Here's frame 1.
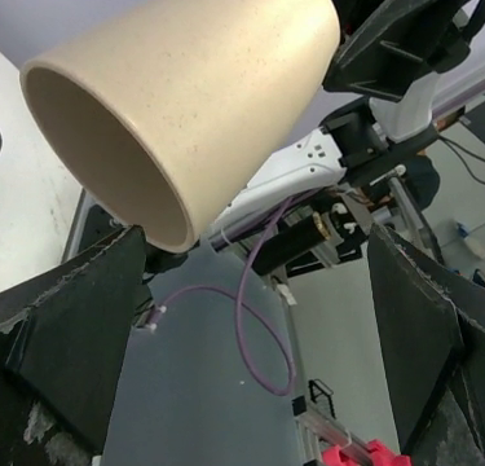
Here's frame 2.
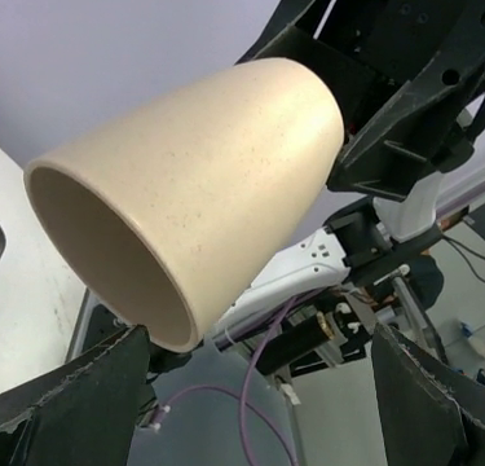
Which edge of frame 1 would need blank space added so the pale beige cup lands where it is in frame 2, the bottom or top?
top

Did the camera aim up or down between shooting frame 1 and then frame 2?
up

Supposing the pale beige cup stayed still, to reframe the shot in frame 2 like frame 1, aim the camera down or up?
down

